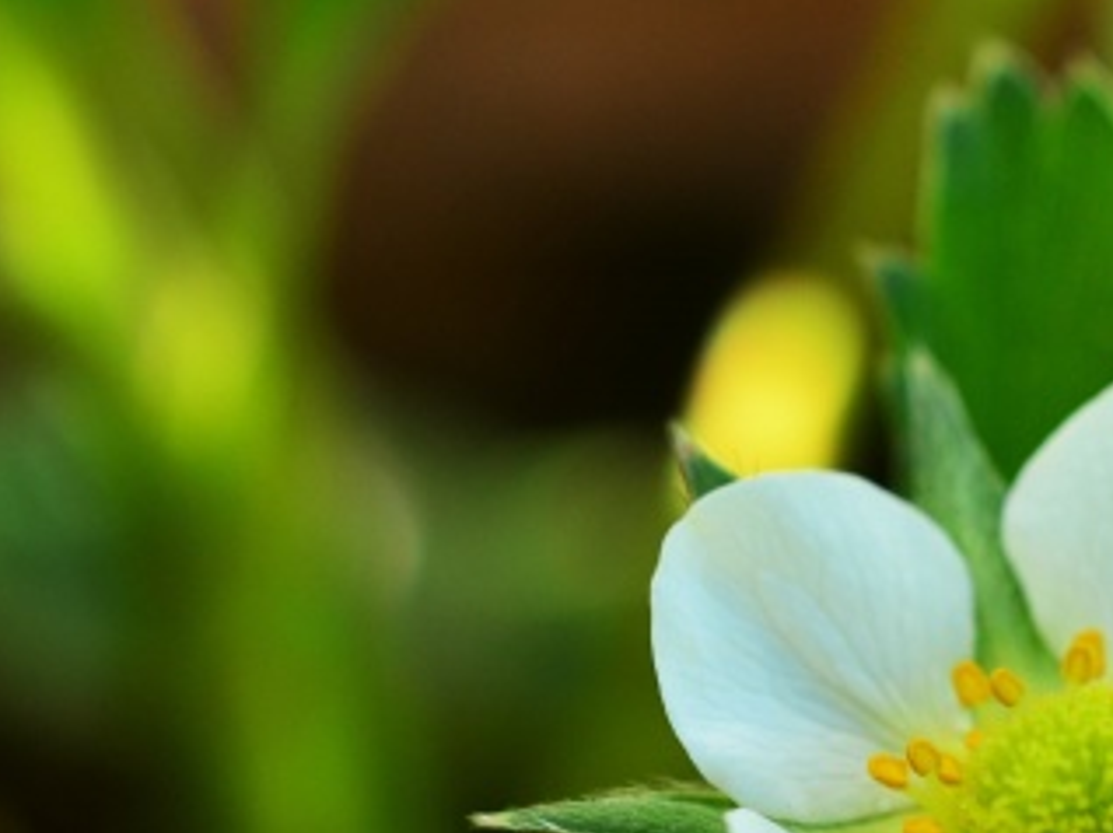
### Checking: how far is the green flower center from my camera right now?
119 mm.

### Checking: how far is point <789, 652> from my camera right now?
119 mm.

### Checking: how far is the green leaflet at pixel <1044, 253> from my camera right now?
133 mm.

